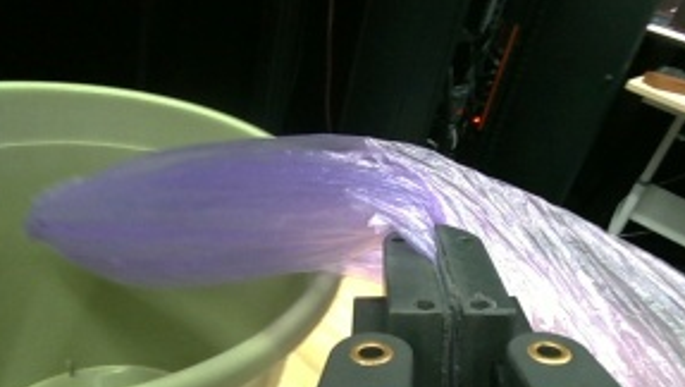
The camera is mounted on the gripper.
measured depth of point (676, 189): 5.8 feet.
nearer item, point (569, 94) vs point (5, 60): Point (5, 60).
point (588, 75) depth value: 5.2 feet.
lens-to-point (132, 22) distance: 4.5 feet.
depth of point (39, 161): 1.0 feet.
depth reading for point (237, 113): 5.6 feet.
